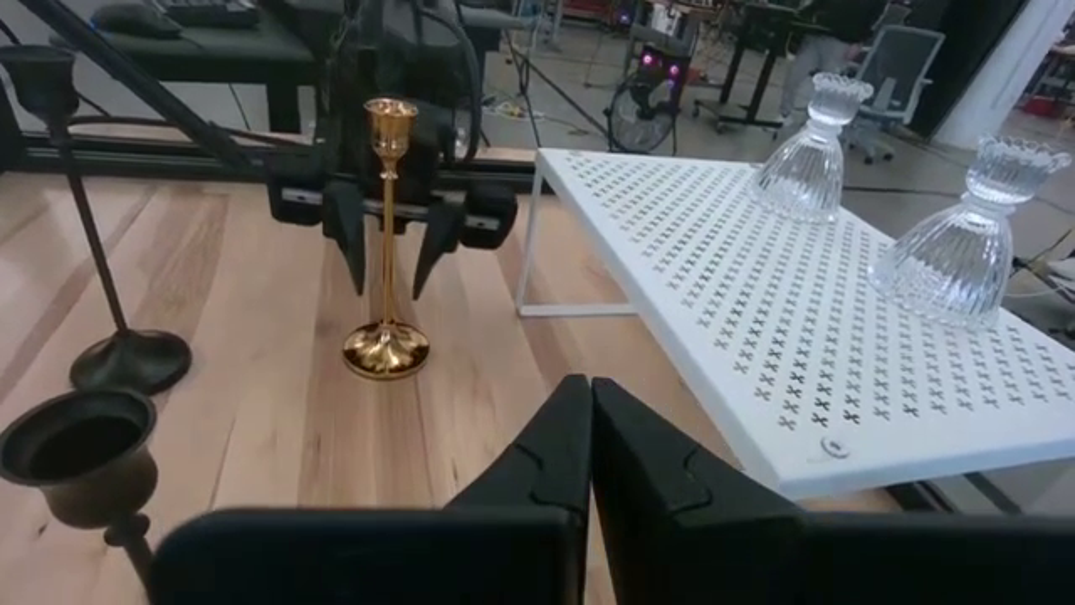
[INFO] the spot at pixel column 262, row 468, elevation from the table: 0 centimetres.
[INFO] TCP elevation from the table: 21 centimetres.
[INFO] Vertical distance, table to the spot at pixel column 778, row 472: 15 centimetres.
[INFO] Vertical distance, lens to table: 29 centimetres.
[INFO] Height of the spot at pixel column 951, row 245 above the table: 19 centimetres.
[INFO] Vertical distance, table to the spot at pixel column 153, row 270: 0 centimetres.
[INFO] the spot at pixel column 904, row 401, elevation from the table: 15 centimetres.
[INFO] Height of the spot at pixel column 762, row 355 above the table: 15 centimetres.
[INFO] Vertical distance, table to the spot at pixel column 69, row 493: 16 centimetres.
